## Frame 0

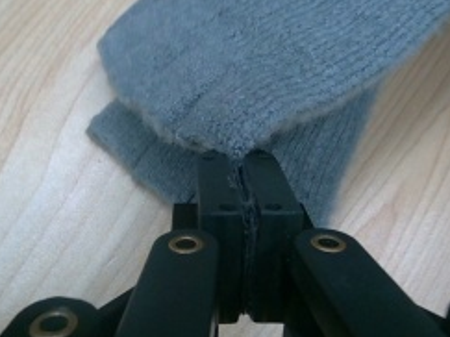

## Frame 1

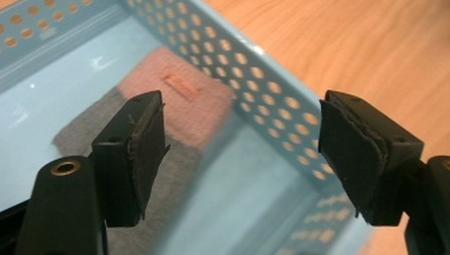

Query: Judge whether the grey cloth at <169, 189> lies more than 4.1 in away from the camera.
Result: yes
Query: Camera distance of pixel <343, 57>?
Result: about 11.4 in
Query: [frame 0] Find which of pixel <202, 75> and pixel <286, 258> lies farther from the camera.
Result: pixel <202, 75>
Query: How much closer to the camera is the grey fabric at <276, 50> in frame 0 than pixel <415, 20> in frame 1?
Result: 7.3 in
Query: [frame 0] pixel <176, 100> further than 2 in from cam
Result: yes
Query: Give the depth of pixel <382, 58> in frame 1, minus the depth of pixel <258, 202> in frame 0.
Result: 8.1 in
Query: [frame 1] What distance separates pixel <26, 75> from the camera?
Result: about 10.0 in
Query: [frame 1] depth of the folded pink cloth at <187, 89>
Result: about 8.3 in
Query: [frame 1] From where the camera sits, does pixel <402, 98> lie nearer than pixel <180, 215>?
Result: no
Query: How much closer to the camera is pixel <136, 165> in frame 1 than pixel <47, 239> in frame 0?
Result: 2.5 in
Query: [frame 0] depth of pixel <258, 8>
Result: about 5.7 in
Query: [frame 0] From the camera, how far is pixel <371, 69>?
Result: about 4.5 in
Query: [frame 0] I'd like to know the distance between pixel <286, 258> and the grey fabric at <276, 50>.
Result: about 2.9 in
